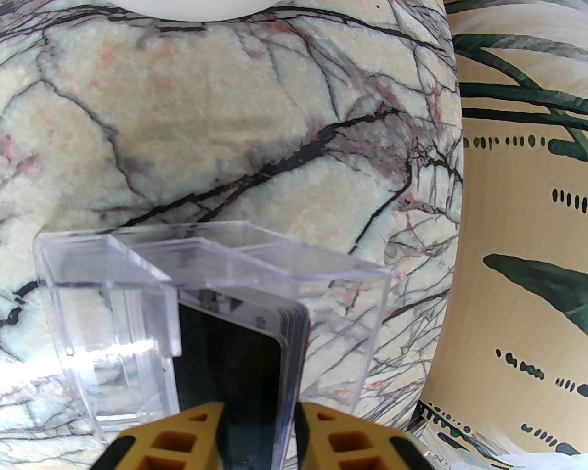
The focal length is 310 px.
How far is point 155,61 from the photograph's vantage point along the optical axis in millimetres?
100

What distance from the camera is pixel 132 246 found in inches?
4.47

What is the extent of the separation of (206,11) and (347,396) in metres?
0.261

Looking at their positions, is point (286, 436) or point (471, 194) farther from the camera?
point (471, 194)

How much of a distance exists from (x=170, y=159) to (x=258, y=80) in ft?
0.169

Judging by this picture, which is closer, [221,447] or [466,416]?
[221,447]

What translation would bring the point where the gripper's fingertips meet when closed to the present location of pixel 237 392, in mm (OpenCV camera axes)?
(-11, 1, 0)

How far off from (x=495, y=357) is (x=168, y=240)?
0.368 metres

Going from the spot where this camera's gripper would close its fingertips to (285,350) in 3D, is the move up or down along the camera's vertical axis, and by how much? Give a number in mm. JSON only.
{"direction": "up", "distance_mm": 18}

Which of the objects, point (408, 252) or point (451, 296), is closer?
point (408, 252)

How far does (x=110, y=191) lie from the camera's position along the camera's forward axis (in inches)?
4.21

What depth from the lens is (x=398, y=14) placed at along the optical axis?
0.145 meters

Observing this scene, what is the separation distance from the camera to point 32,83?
0.259 feet

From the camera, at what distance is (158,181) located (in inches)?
4.52

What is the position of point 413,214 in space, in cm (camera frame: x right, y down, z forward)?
(10.0, -1.6, 19.0)

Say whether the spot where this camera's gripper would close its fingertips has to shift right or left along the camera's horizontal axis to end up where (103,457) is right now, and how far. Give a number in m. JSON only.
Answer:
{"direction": "left", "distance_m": 0.040}

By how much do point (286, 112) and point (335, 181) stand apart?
4.4 centimetres

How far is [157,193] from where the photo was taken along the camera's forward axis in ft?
0.380

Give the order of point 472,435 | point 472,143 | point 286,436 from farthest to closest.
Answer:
point 472,435 → point 472,143 → point 286,436

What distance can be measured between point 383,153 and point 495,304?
0.243m

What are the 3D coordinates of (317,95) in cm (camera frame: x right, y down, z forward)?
(2.5, -6.9, 13.6)

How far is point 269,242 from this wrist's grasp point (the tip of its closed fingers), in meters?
0.070

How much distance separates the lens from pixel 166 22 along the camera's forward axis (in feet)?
0.316

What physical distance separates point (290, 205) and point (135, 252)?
0.239 feet

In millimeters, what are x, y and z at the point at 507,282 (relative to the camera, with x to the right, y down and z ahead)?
(256, 48, 243)

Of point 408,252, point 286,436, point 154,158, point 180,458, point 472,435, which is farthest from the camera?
point 472,435

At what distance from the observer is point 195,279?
3.55 inches
